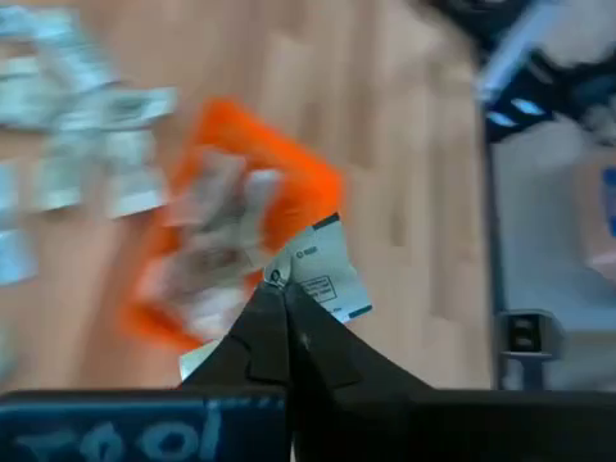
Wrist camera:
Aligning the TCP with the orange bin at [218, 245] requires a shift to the left.
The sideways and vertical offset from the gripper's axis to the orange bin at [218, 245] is 30 mm left and 48 mm down.
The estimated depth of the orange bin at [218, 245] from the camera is 281 mm.
